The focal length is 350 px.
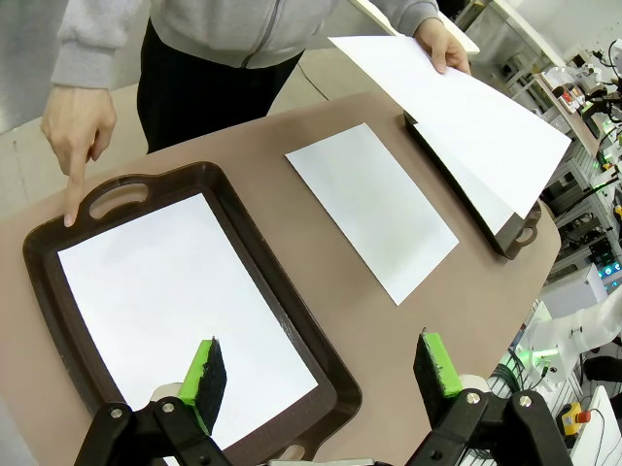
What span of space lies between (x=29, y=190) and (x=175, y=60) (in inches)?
43.09

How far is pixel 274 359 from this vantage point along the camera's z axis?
409 millimetres

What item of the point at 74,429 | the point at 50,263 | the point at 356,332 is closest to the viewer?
the point at 74,429

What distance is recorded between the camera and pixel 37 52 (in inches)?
53.89

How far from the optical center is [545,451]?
0.06 m

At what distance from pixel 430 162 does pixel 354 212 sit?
254 millimetres

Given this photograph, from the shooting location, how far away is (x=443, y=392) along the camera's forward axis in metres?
0.10

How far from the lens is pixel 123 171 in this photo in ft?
1.42

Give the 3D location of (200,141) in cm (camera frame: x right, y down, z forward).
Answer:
(-16.4, -14.2, 50.2)

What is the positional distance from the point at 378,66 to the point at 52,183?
4.656ft

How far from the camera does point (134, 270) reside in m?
0.38

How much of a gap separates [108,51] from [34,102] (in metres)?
1.57

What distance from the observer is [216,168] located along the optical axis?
0.46 meters

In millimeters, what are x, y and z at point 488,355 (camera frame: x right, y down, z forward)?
(322, 217, 548)

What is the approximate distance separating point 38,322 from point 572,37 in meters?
5.21

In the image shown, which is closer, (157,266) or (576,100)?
(157,266)

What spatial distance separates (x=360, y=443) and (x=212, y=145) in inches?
18.72

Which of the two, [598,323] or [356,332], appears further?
[598,323]

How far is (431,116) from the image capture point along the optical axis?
363 millimetres

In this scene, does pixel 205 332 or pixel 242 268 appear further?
pixel 242 268

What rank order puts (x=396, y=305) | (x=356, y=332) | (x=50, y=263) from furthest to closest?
1. (x=396, y=305)
2. (x=356, y=332)
3. (x=50, y=263)

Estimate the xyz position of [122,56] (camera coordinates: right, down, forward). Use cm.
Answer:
(-105.2, -100.8, 160.6)

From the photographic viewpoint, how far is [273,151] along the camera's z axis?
545 mm
